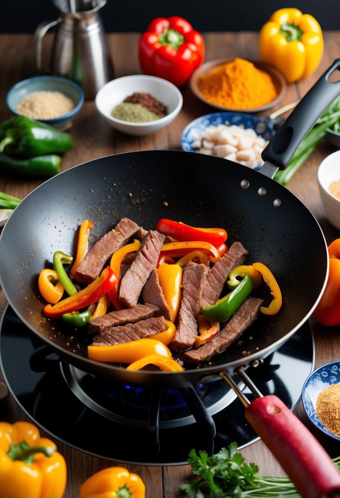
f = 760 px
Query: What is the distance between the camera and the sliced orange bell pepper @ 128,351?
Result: about 750 millimeters
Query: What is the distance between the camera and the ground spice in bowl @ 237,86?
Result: about 1079 millimeters
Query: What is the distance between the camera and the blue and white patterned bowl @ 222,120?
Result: about 1056 millimeters
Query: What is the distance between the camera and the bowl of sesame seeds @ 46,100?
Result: about 1041 millimeters
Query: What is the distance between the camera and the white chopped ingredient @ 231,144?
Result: about 986 millimeters
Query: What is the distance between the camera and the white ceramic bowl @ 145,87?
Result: about 1091 millimeters
